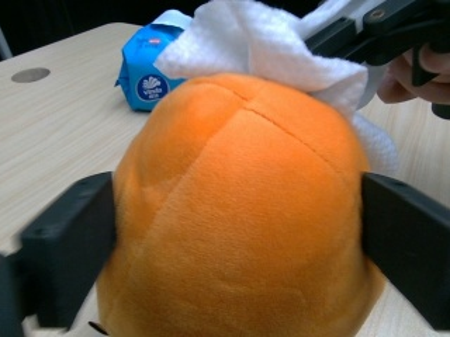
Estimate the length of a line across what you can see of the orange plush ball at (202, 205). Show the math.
True size ≈ 7.0 cm
Edges: (117, 205), (360, 205)
Size in the image = 360 − 117 = 243 px
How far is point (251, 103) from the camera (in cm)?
9.3
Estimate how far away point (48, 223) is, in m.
0.062
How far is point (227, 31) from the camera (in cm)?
11.1
